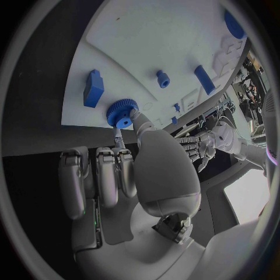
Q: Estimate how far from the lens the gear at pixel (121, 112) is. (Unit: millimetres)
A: 124 mm
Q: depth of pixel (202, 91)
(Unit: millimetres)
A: 161 mm
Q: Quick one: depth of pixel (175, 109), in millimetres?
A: 234 mm
